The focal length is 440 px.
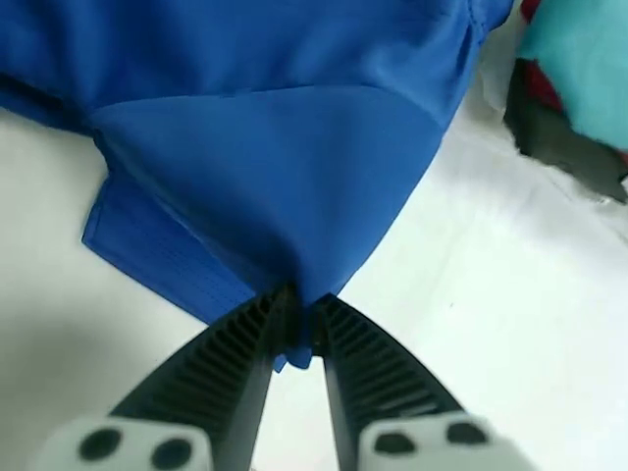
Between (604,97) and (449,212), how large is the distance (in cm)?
8.1

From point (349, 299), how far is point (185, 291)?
79mm

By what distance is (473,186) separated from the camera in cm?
22.3

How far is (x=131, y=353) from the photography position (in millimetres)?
209

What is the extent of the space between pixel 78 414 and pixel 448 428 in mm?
196

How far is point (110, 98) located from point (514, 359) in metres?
0.23

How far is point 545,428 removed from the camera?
0.24 m

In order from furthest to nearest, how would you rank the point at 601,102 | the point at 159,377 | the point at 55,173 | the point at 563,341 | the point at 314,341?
the point at 563,341 > the point at 55,173 > the point at 601,102 > the point at 314,341 > the point at 159,377

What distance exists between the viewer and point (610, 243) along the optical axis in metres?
0.24

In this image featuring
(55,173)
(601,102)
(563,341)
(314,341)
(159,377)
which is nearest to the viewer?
(159,377)

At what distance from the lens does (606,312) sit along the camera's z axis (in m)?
0.24

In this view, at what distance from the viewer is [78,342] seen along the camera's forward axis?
0.673 ft

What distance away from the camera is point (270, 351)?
11.4 centimetres

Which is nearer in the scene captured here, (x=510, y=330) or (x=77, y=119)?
(x=77, y=119)

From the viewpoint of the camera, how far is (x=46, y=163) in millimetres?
196

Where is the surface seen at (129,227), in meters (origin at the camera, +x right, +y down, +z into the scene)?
(-0.088, -0.004, 0.201)

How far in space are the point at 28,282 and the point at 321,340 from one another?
0.16 metres

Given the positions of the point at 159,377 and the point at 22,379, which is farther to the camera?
the point at 22,379

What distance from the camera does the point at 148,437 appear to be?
0.234 ft

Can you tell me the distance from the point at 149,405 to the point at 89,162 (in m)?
0.15

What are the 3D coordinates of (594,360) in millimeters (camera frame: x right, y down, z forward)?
(147, 68, 241)

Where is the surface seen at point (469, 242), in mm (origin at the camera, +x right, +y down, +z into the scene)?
(74, 4, 226)
